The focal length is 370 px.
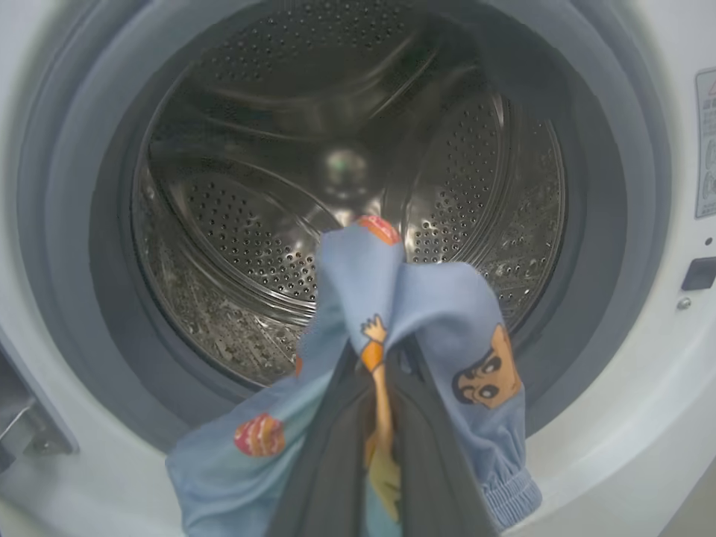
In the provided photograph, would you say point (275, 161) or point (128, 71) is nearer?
point (128, 71)

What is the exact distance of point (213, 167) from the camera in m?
0.451

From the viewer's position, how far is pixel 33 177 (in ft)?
0.466

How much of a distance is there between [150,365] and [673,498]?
1.466 feet

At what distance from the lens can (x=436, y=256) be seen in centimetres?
52.8

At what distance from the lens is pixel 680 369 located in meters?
0.234

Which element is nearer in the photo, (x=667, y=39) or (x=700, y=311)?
(x=667, y=39)

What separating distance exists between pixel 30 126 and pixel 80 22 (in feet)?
0.136

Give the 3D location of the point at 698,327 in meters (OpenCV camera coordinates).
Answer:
(0.224, 0.040, 0.221)

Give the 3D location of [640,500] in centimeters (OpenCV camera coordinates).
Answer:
(24.8, 20.6, 30.2)

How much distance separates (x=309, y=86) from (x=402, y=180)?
0.519 feet

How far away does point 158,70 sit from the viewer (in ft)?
0.426

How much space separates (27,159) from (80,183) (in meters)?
0.018

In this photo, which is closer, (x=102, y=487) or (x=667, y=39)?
(x=667, y=39)

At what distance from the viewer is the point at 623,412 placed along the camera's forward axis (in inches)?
10.04

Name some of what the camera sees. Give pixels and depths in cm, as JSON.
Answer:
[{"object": "grey-blue gasket", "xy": [592, 246], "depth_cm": 21.0}, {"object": "steel drum", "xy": [333, 187], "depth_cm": 48.0}]

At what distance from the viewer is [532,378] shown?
0.254 meters

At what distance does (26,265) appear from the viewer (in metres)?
0.158
